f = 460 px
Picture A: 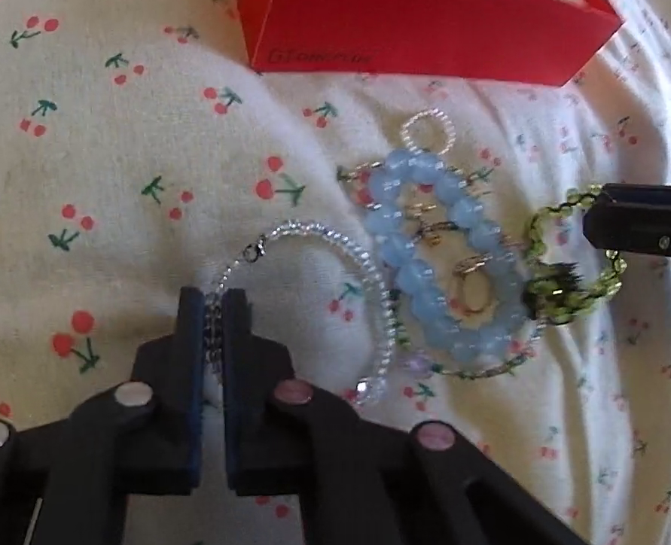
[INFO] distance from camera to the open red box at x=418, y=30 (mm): 153
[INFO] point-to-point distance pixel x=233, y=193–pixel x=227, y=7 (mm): 80
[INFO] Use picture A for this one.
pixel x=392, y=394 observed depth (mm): 143
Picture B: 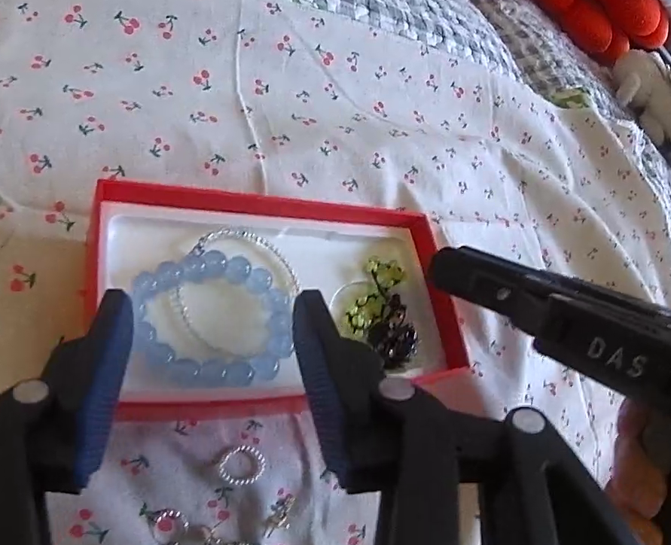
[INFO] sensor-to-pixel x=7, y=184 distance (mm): 183
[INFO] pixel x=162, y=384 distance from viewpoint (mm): 163
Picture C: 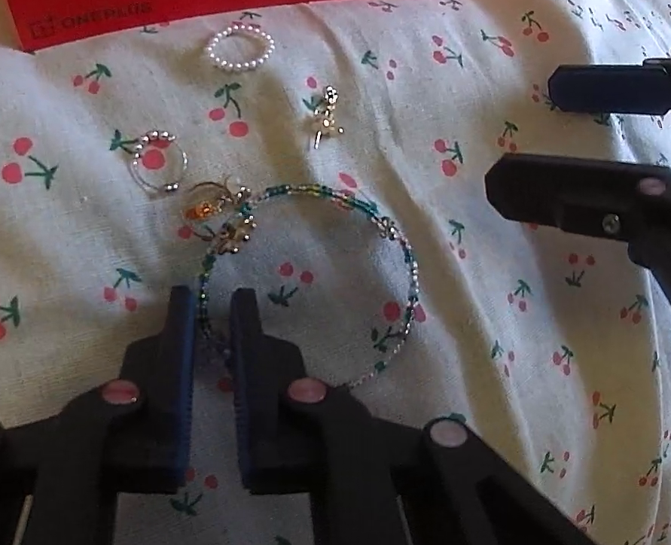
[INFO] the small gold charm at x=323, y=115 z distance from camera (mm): 141
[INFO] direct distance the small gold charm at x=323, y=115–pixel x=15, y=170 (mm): 94
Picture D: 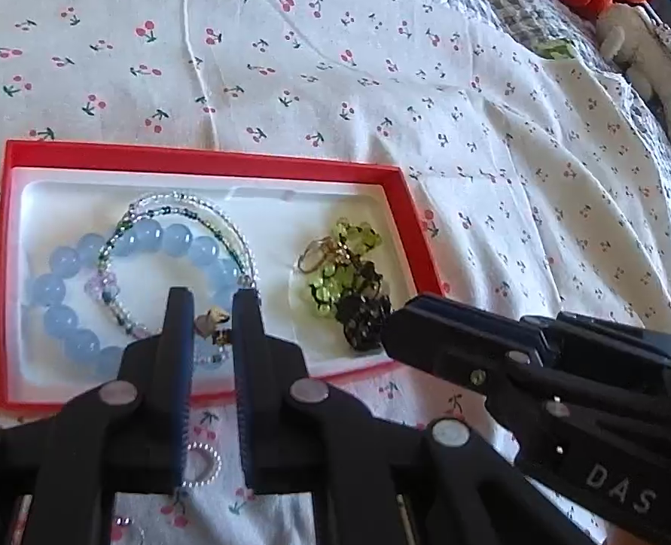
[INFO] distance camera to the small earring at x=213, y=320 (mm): 159
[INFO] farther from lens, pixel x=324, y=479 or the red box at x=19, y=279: red box at x=19, y=279
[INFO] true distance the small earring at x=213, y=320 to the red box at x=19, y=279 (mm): 68
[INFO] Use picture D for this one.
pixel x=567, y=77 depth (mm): 489
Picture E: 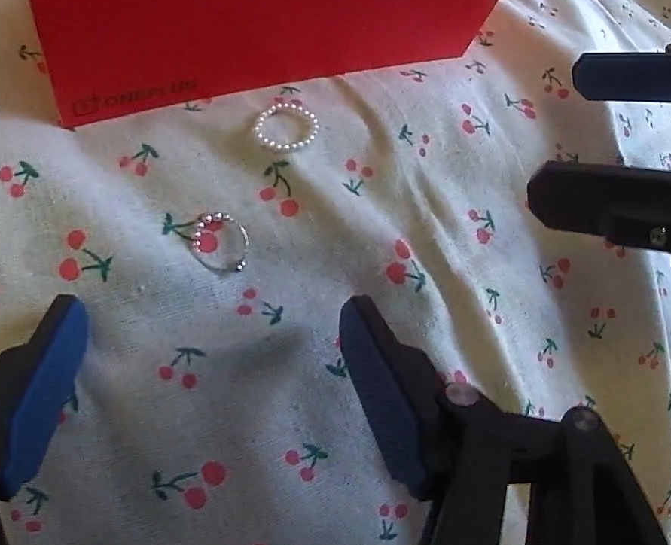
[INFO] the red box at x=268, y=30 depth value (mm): 128
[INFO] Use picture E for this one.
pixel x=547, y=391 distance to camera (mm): 152
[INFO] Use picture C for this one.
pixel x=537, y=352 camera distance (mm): 148
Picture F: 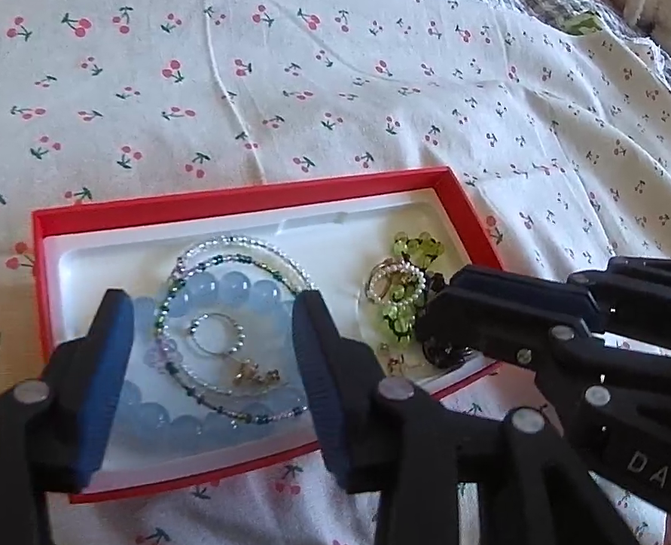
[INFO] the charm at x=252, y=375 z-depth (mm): 151
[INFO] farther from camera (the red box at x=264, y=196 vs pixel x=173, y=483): red box at x=264, y=196
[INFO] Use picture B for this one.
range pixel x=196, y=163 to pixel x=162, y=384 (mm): 136
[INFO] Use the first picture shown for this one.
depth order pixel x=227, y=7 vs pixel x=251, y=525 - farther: pixel x=227, y=7
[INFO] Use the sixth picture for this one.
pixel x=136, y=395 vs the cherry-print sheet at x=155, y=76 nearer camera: pixel x=136, y=395
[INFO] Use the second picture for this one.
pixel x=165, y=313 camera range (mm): 179
